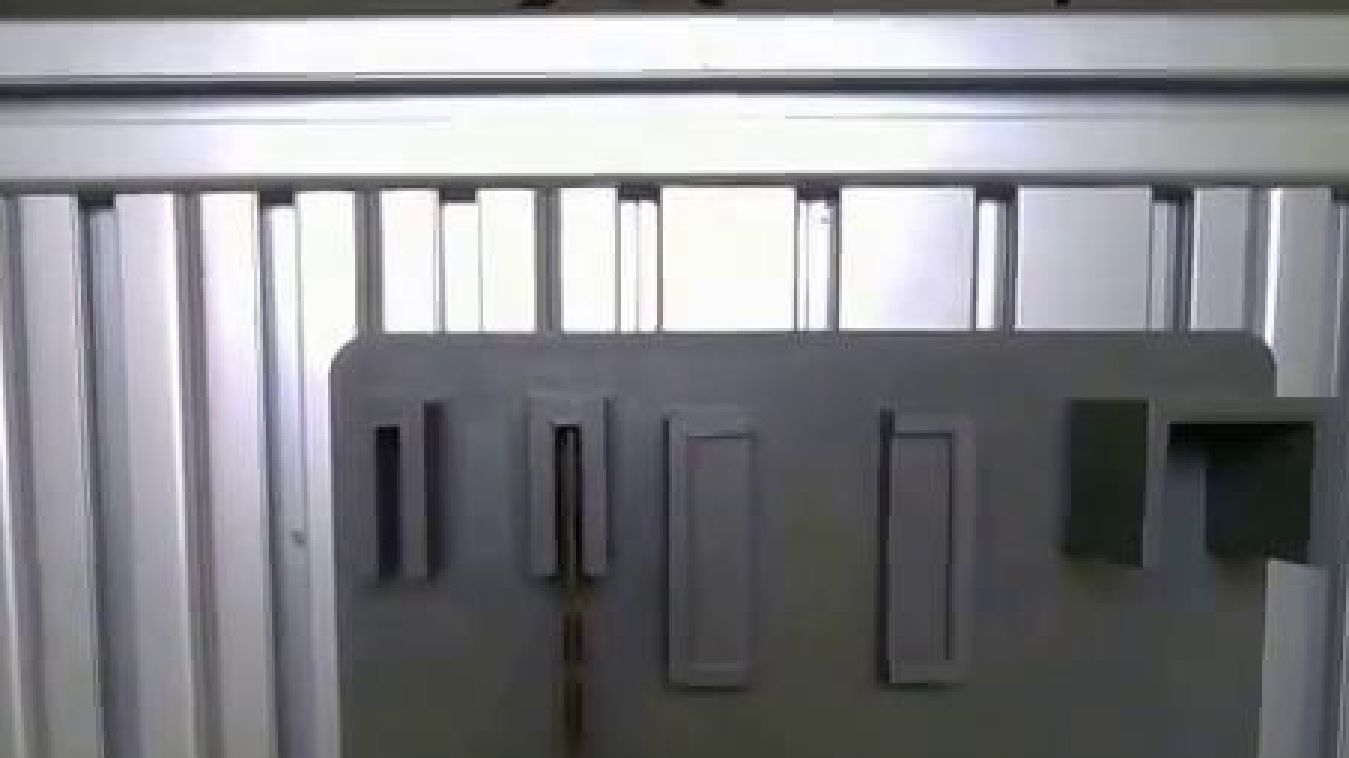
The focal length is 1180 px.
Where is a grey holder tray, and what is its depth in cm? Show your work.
Location: (929, 583)
Opposite edges: (344, 743), (1254, 743)
Size in pixels = 1254 − 344 = 910 px
True size ≈ 20.4 cm
Distance from the camera = focal length × true size / size in pixels = 1180 × 20.4 / 910 = 26.5 cm
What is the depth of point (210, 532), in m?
0.27
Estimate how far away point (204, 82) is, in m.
0.26
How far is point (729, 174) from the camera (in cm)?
25.8
